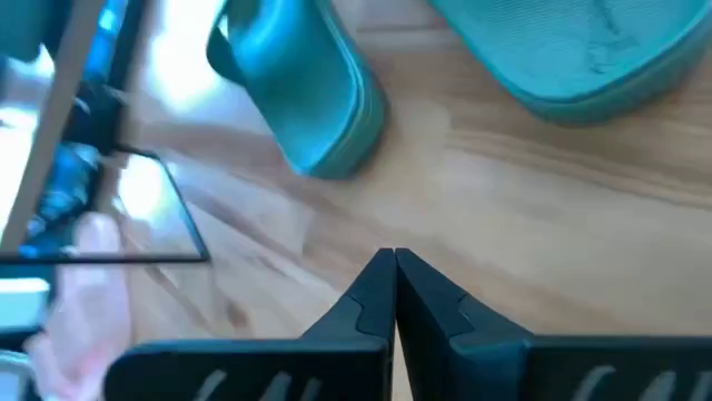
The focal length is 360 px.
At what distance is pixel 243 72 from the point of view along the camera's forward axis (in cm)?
30.5

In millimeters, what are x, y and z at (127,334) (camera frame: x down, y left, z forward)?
(160, 283, 427)

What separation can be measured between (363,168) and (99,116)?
0.528 meters

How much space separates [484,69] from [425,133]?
4.7cm

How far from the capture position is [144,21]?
586mm

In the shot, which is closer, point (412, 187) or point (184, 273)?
point (412, 187)

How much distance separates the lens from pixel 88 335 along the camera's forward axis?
41.1 centimetres

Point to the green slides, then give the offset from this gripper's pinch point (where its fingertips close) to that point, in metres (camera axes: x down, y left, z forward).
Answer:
(313, 96), offset (-0.090, 0.045, 0.138)

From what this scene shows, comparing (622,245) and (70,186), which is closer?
(622,245)

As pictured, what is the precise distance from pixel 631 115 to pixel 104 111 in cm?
67.3

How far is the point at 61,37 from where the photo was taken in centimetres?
18.9

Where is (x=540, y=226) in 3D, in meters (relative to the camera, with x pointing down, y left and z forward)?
(0.012, -0.083, 0.169)

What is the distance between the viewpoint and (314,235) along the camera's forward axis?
26.4 centimetres

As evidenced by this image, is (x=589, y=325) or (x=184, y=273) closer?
(x=589, y=325)

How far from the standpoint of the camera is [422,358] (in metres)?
0.074

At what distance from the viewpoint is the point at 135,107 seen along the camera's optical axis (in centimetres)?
54.6

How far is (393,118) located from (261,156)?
0.139m

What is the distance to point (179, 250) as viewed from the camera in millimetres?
391
